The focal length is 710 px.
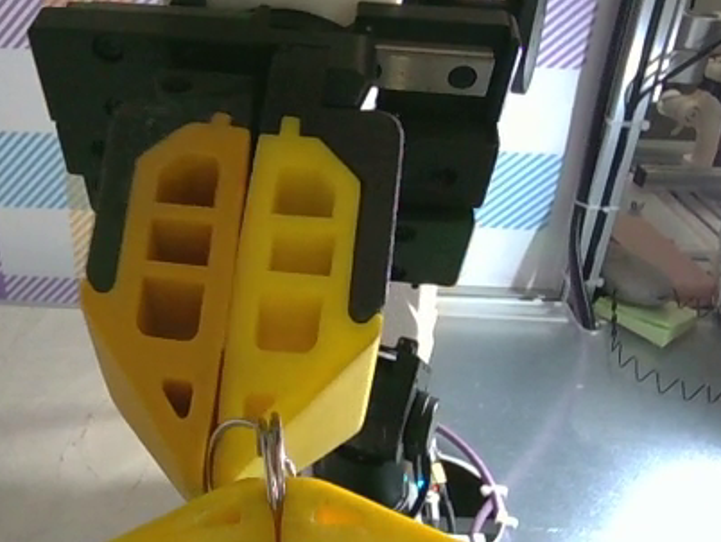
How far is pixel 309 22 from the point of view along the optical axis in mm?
151

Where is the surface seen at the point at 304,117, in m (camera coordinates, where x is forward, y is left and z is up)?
(0.127, 0.010, 0.028)

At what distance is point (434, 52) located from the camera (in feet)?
0.480

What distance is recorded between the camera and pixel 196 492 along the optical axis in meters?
0.105

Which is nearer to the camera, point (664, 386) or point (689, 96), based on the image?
point (664, 386)

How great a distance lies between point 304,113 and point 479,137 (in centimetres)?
4.7

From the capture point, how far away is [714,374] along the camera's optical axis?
0.709m

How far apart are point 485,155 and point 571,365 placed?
0.586 meters

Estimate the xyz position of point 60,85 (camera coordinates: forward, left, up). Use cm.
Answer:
(14.0, 6.3, 3.9)

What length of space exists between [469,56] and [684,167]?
1.131 metres

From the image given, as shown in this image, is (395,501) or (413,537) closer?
(413,537)

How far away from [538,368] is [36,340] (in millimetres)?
489

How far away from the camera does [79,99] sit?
14.2 cm

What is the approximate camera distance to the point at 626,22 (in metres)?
0.661

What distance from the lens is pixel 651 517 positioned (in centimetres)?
55.2

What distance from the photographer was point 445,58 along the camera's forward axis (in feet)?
0.482

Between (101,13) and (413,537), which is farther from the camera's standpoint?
(101,13)
